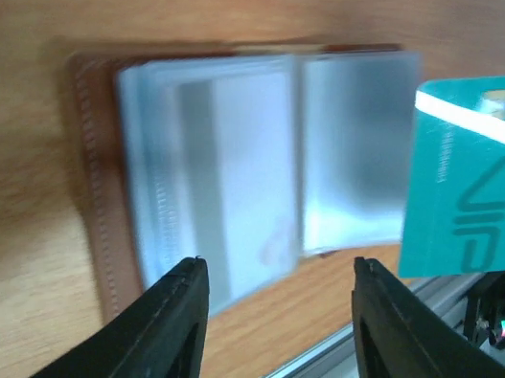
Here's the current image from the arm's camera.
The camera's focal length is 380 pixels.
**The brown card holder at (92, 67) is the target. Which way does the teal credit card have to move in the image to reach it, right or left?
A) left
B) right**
A

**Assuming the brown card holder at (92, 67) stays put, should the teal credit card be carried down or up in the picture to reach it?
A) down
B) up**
B

